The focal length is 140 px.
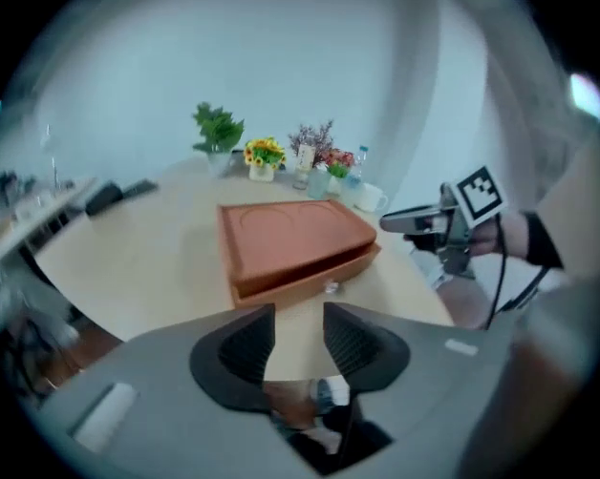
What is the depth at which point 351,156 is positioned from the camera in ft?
1.602

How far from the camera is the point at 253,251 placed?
0.522ft

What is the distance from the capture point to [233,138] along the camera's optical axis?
1.503 feet

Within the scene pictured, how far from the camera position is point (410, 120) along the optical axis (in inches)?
23.94

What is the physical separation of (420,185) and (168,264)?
1.042 meters

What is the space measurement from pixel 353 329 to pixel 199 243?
0.896ft

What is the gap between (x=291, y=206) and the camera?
0.846 ft

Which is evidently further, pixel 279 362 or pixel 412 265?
pixel 412 265

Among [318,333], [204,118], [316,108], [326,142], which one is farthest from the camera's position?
[316,108]

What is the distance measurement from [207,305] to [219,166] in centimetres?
52.6

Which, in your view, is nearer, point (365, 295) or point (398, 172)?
point (365, 295)

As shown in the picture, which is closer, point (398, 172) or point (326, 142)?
point (326, 142)

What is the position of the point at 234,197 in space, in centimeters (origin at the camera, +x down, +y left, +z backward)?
(-12.2, 19.2, -39.2)

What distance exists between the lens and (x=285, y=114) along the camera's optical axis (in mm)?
668

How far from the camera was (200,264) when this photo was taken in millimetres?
202

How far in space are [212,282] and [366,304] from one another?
244 mm

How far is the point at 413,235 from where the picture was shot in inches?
8.29

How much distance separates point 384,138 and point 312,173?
753 mm

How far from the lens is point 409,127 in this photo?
2.057 feet

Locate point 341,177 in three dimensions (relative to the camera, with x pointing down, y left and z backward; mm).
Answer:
(-248, -167, -541)

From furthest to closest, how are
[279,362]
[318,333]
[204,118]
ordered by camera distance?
[204,118], [318,333], [279,362]

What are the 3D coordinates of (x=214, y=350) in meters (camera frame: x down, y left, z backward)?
(0.041, 0.031, -0.041)

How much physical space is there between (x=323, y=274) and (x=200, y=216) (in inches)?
11.90
